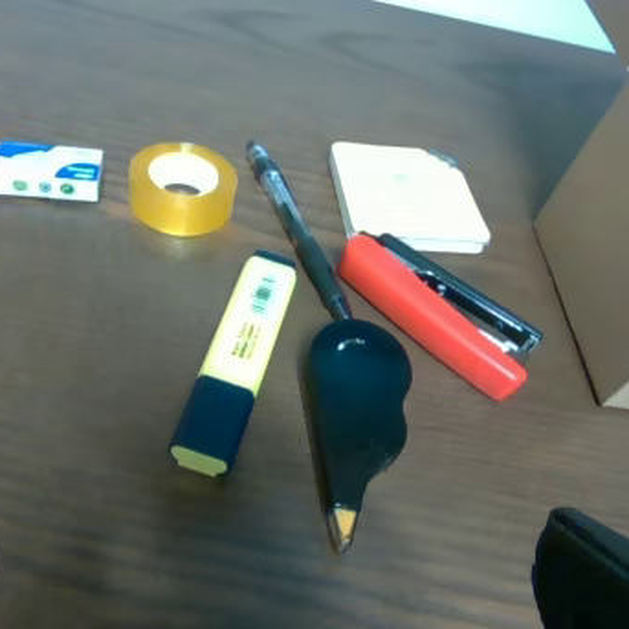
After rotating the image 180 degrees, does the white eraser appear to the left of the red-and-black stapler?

no

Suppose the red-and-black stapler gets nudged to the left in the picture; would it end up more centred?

yes

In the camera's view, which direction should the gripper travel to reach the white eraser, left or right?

left

